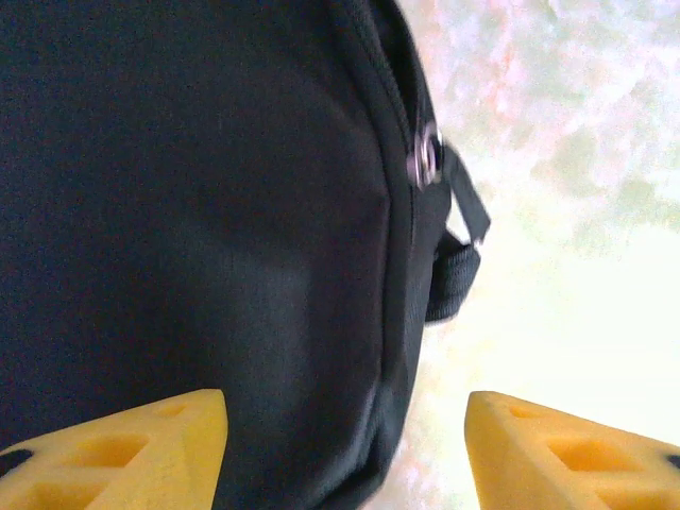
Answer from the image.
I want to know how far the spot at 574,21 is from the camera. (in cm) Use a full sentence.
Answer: The camera is separated from the spot at 574,21 by 19.9 centimeters.
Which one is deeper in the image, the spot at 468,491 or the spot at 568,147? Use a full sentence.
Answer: Ranking the spot at 568,147 and the spot at 468,491 by depth, the farther comes out as the spot at 568,147.
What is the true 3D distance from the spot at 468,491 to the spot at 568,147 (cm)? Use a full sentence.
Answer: The 3D distance between the spot at 468,491 and the spot at 568,147 comes to 15.3 centimeters.
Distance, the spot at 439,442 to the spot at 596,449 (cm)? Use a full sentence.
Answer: The spot at 596,449 lies at a distance from the spot at 439,442 of about 10.6 centimeters.
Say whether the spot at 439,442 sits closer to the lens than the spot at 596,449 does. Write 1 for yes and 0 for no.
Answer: 0
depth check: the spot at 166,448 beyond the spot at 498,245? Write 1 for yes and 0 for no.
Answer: 0
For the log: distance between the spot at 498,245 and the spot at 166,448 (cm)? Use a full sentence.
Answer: Taking depth into account, the spot at 498,245 and the spot at 166,448 are 15.4 centimeters apart.
